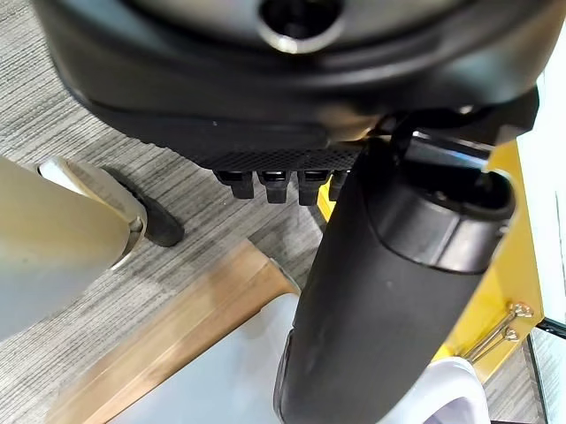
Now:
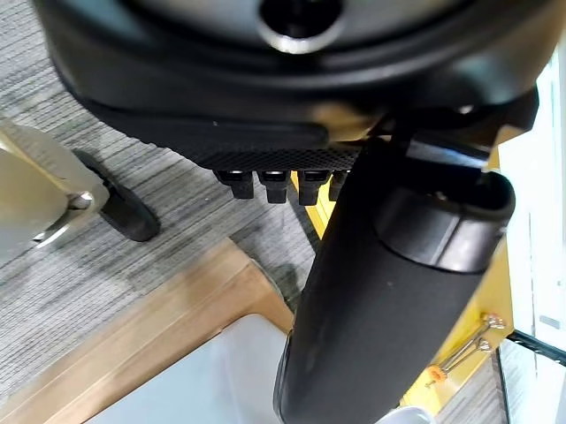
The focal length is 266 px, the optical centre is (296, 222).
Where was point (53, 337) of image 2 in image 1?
[95, 338]
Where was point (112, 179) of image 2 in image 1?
[139, 191]
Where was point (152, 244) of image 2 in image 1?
[178, 248]
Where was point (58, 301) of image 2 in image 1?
[98, 305]
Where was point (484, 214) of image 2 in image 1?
on the gripper
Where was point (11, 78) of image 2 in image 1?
[44, 105]
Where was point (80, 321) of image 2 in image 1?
[118, 323]
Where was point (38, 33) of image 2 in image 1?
hidden
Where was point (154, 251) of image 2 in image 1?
[180, 255]
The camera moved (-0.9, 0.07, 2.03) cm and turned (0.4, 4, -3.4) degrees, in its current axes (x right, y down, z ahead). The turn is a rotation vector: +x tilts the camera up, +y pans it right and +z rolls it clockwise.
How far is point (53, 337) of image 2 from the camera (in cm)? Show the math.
Match in image 1: (95, 338)
Lens distortion: small
Corrected for the turn = (95, 338) rotated by (-0.4, -4, 3.4) degrees = (56, 334)
Parallax in x = 56 − 53 = 3 px, too small to triangulate
Depth by eye ≈ 52.2 cm
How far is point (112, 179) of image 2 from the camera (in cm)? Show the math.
Match in image 1: (139, 191)
Lens distortion: small
Corrected for the turn = (139, 191) rotated by (-0.4, -4, 3.4) degrees = (115, 181)
Parallax in x = 115 − 112 = 3 px, too small to triangulate
Depth by eye ≈ 49.2 cm
